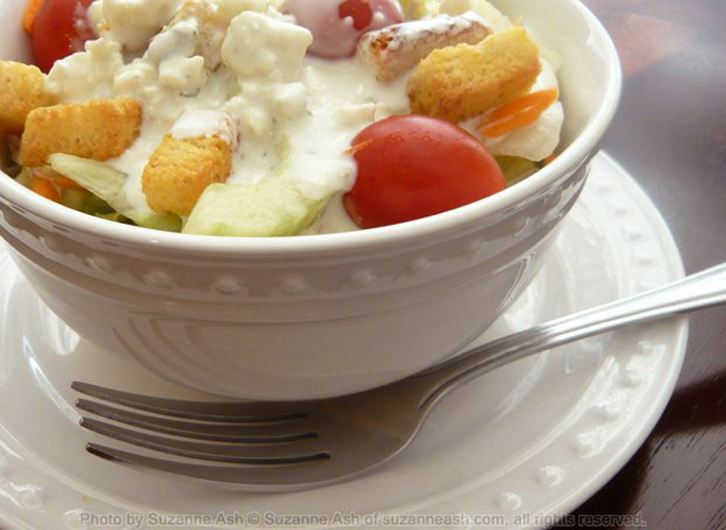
From the lens, the shredded carrot seen at (518, 113) is about 27 cm away.
At full length, the golden crouton seen at (474, 77) measures close to 3 cm.
Seen from the camera, the golden crouton seen at (474, 77) lies at a depth of 26 cm.
